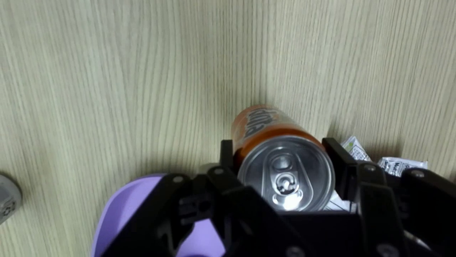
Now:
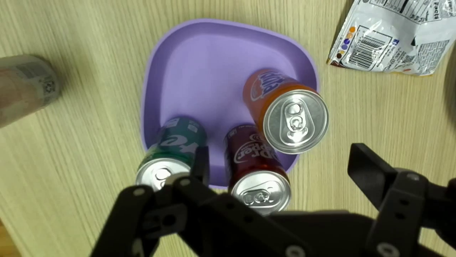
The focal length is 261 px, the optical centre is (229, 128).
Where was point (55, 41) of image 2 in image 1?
[24, 161]
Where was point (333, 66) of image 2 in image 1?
hidden
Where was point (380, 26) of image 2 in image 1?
hidden
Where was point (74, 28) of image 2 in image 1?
[44, 153]
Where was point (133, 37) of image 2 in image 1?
[100, 168]
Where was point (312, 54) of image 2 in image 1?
hidden
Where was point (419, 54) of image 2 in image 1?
hidden
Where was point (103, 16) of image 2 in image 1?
[74, 148]
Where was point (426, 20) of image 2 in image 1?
hidden
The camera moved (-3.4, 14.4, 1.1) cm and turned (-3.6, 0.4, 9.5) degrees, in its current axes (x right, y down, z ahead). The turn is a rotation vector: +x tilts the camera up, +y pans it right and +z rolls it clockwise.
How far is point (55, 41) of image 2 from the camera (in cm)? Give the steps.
In image 1: (24, 161)
Lens distortion: small
With the camera's turn undone = (24, 161) rotated by (3.6, -0.4, -9.5) degrees = (30, 178)
Disparity in y = 178 - 41 = 137 px
Pixels from centre = 178 - 128 = 50 px
Depth = (focal length * move down - pixels from centre * move ahead) / disparity = (261 * 14.4 - 50 * 1.1) / 137 = (3758.4 - 55) / 137 = 3703.4 / 137 = 27.0 cm
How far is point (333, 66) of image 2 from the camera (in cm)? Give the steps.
In image 1: hidden, so can't triangulate
Depth ≈ 30.0 cm
